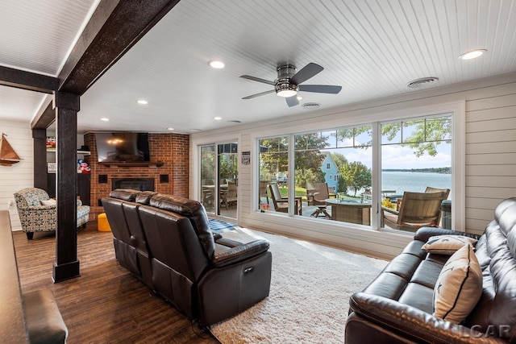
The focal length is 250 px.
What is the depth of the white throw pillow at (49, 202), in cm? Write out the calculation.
Opposite edges: (40, 203), (56, 201)
Physical size ≈ 31.6 cm
Size in the image = √((56 - 40)² + (203 - 201)²) = 16 px
Depth = focal length · physical size / size in the image = 250 · 31.6 / 16 = 493.8 cm
